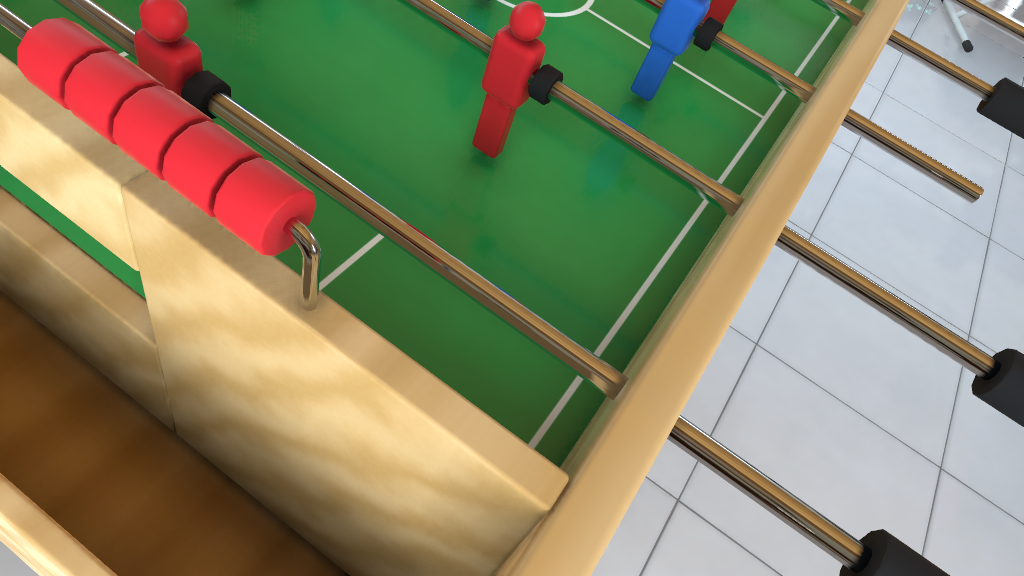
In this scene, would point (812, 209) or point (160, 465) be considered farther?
point (812, 209)

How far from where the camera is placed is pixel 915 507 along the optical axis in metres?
1.341

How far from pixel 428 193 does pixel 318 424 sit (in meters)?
0.204

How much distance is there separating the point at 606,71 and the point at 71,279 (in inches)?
16.60

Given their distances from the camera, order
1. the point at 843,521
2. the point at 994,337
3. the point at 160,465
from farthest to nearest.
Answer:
the point at 994,337
the point at 843,521
the point at 160,465

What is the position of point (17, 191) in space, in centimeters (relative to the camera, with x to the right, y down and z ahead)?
(-26.5, -5.2, 38.3)

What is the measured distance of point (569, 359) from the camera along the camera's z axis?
313 mm

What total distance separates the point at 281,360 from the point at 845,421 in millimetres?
1388

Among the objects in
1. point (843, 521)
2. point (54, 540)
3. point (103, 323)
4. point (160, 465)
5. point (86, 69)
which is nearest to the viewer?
point (86, 69)

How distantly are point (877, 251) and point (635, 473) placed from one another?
1.759m

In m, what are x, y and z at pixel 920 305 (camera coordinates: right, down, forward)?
(0.967, 0.041, 1.694)

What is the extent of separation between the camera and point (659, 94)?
0.598 meters

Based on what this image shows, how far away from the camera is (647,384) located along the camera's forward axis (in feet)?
0.898

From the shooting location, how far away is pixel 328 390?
27.1 cm

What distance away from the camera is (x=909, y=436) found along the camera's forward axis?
1442 millimetres

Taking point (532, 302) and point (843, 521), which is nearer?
point (532, 302)

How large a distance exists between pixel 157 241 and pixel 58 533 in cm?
11.1

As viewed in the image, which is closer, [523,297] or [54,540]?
[54,540]

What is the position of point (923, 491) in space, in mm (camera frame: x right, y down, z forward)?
(787, 389, 1369)

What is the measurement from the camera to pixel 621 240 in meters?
0.483

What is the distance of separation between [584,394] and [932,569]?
0.591 ft

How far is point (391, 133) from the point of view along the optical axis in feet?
1.592

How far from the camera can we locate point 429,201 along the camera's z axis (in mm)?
457
